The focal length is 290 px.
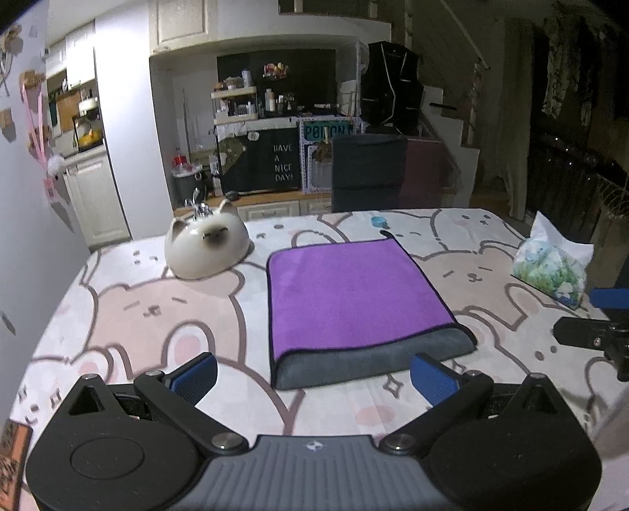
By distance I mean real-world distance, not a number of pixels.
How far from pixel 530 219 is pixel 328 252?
2997 mm

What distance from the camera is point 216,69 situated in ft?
5.926

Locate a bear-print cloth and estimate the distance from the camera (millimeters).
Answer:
[157,322], 452 millimeters

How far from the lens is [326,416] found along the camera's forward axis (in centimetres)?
32.9

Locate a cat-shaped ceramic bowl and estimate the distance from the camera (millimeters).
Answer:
[206,246], 516 millimeters

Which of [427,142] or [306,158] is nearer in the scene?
[427,142]

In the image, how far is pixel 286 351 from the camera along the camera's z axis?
38.1 centimetres

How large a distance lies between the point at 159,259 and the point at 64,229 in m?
0.676

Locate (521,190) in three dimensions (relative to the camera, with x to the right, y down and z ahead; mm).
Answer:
(2180, -1020, 2385)

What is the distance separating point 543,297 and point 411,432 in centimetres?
62.4

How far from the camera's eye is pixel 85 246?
0.969 meters

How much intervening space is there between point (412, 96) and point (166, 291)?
83.62 inches

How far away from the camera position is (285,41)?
1609 millimetres

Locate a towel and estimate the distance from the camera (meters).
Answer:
[354, 299], 0.490 meters

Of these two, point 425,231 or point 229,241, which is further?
point 425,231

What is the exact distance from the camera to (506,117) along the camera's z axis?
2.185m

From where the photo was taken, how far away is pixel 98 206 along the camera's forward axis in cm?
189.2

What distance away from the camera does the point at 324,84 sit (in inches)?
79.49

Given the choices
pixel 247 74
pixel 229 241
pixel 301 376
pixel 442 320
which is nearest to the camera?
pixel 301 376

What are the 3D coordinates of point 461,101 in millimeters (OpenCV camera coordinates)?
(1222, -1542, 1844)
